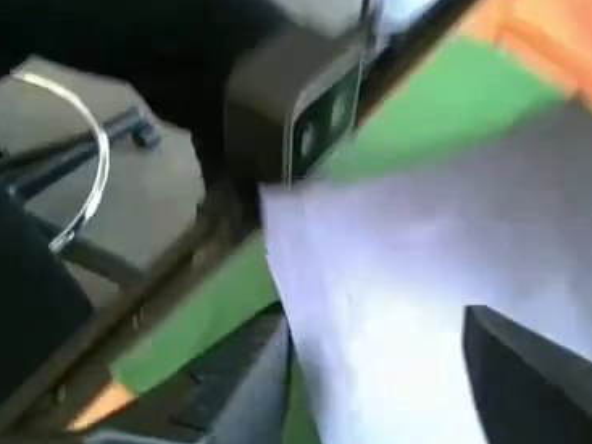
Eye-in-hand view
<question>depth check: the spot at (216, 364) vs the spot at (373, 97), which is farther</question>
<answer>spot at (373, 97)</answer>
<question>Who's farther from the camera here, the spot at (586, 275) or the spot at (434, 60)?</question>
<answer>spot at (434, 60)</answer>
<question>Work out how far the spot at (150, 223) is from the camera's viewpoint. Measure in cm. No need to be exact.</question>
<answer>107</answer>
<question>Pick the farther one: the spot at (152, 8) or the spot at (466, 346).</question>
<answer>spot at (152, 8)</answer>
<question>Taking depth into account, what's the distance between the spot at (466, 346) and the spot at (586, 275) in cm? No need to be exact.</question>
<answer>13</answer>
